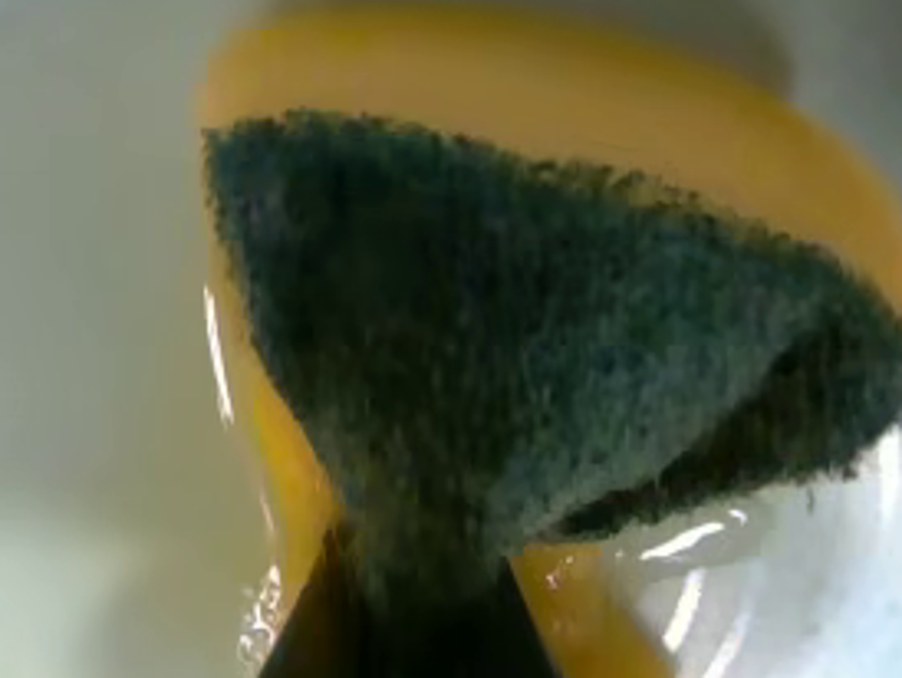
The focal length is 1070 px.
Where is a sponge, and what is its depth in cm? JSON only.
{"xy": [574, 268], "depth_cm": 8.5}
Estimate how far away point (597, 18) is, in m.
0.09
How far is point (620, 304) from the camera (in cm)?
8.6
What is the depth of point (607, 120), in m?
0.09
